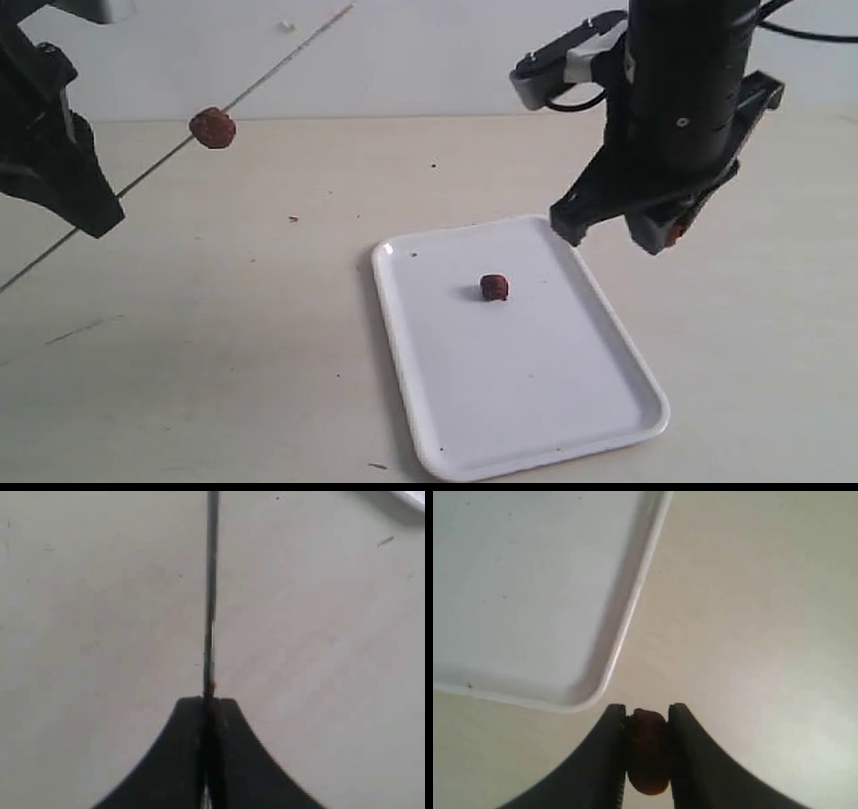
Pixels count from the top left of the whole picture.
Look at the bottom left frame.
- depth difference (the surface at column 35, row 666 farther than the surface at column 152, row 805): 22.7 centimeters
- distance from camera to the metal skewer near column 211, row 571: 29.9 centimeters
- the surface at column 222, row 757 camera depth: 8.8 centimeters
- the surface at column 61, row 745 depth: 30.9 centimeters
